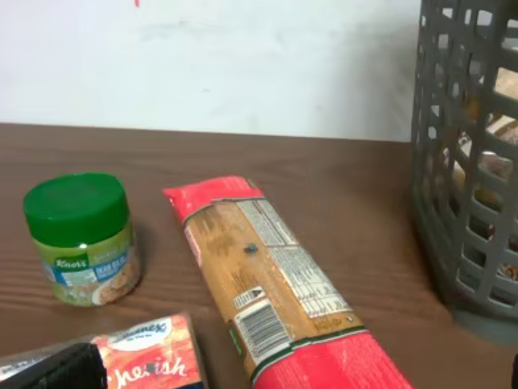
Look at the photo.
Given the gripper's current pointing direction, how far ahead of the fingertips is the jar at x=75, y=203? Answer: 8 inches
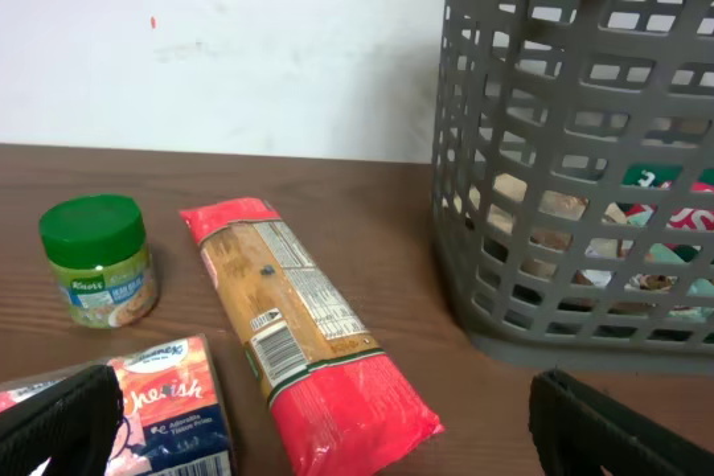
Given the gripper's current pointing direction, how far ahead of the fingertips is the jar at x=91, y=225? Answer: 8 inches
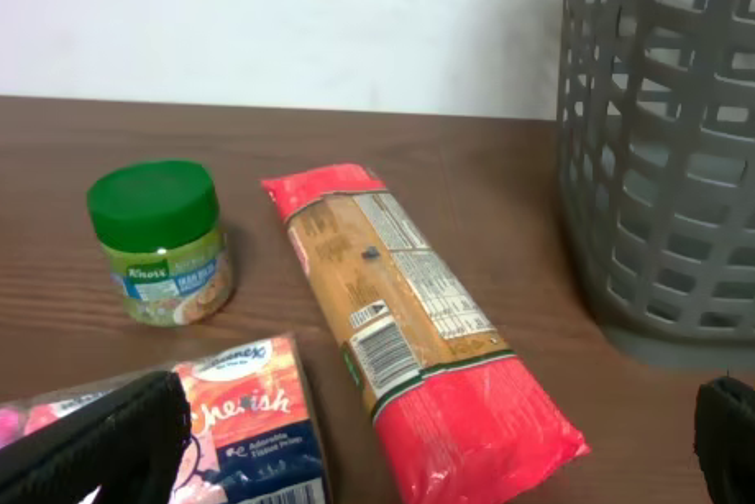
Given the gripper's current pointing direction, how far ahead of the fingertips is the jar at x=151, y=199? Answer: 8 inches
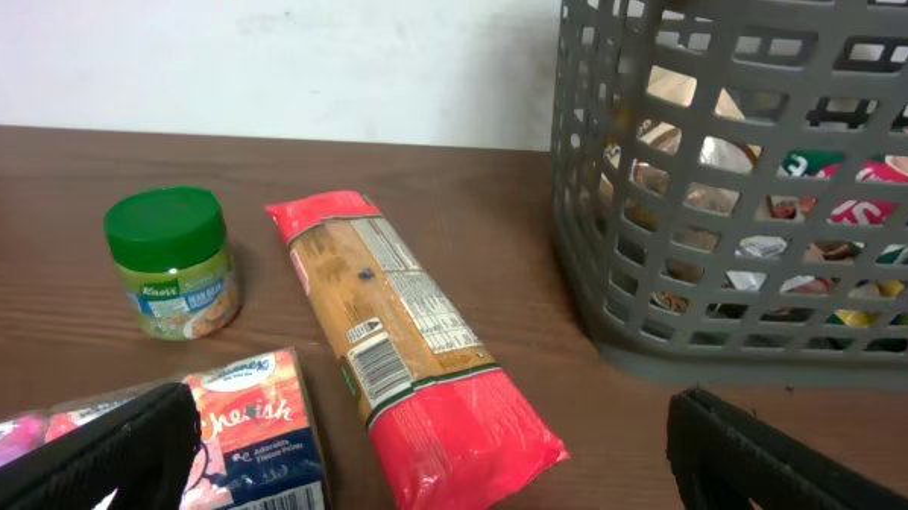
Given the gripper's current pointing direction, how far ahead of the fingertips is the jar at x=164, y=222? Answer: 8 inches
